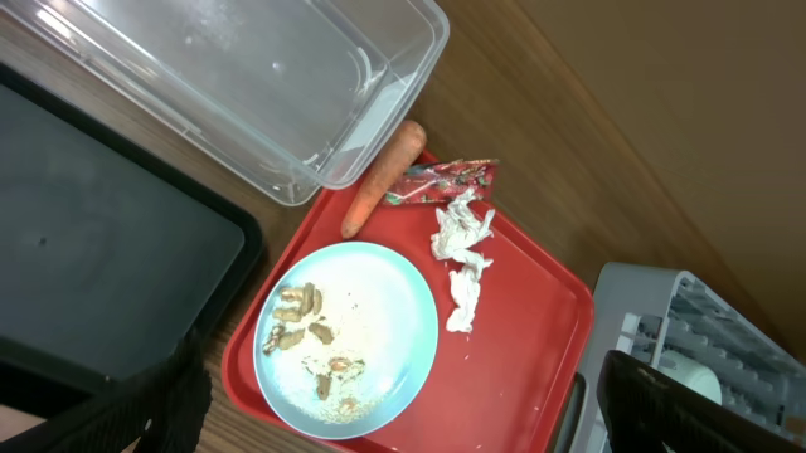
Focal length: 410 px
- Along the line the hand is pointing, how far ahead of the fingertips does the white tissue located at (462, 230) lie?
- 33.1 centimeters
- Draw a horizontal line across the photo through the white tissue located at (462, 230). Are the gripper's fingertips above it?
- nope
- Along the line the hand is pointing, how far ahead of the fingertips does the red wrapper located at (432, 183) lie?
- 34.2 centimeters
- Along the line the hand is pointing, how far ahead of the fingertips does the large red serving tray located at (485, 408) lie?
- 26.7 centimeters
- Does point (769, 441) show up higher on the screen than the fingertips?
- nope
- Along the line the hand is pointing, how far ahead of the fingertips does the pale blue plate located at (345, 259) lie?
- 27.1 centimeters
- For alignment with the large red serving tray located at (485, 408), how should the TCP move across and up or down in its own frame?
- right 9.6 centimeters, then down 33.1 centimeters
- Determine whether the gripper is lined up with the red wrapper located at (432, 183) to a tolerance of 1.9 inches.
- nope
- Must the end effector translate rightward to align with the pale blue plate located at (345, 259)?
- nope
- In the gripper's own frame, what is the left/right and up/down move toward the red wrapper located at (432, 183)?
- right 3.0 centimeters, then down 7.7 centimeters
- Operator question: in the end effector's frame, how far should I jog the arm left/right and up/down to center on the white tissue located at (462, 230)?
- right 6.4 centimeters, then down 12.9 centimeters
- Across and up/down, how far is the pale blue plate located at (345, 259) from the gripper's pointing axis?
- left 5.6 centimeters, then down 13.0 centimeters
